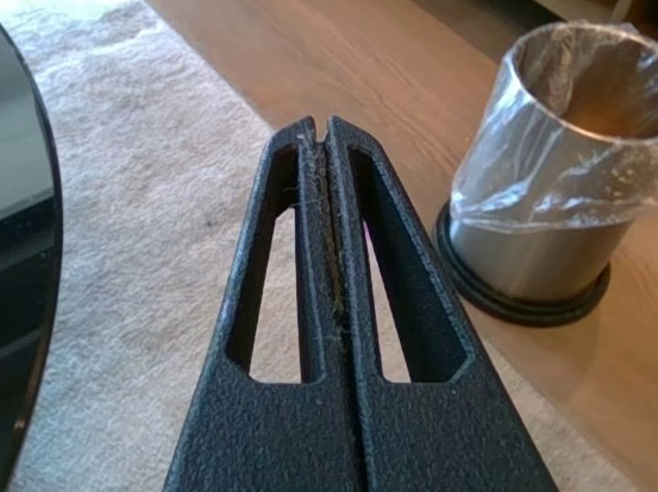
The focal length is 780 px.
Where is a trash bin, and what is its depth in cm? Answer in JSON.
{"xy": [582, 163], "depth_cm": 75.6}
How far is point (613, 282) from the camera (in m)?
1.018
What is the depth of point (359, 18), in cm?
140.0
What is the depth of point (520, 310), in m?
0.962
